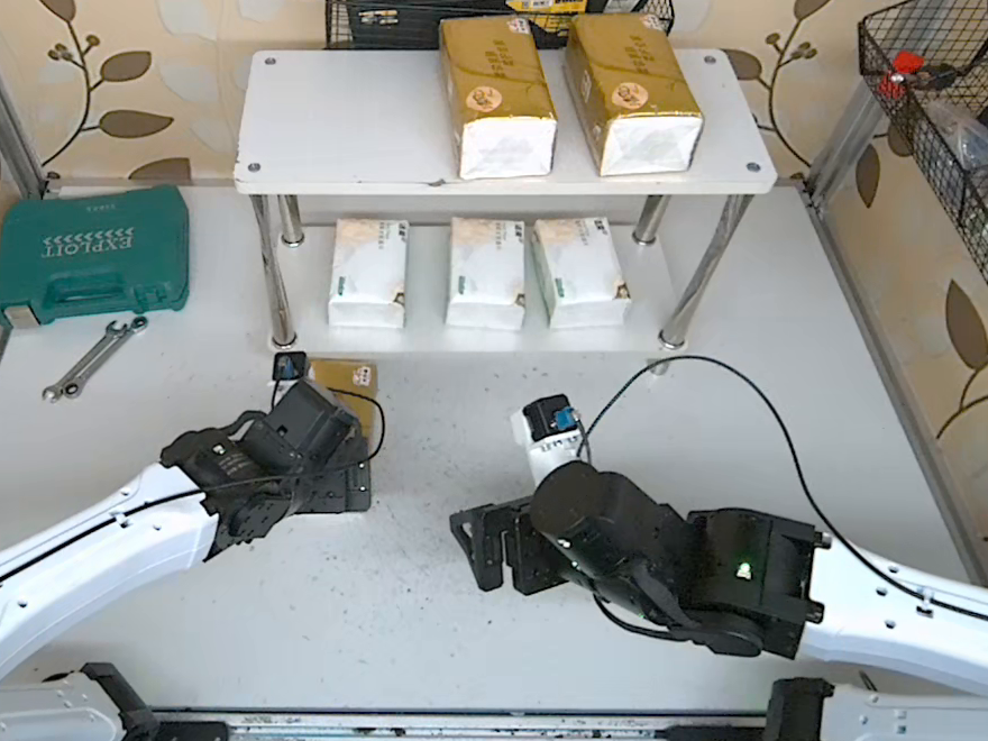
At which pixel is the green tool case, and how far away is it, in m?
(122, 252), 1.088 m
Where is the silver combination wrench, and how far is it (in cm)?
(67, 387), 101.2 cm
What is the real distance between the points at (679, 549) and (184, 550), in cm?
33.0
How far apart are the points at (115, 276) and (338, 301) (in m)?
0.313
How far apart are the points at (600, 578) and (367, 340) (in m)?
0.471
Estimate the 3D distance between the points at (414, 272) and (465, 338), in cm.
12.5
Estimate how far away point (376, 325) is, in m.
0.981
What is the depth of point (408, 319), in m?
0.987
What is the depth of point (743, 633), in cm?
49.7
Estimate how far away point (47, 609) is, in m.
0.465
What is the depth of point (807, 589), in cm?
49.6
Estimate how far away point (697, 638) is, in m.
0.518
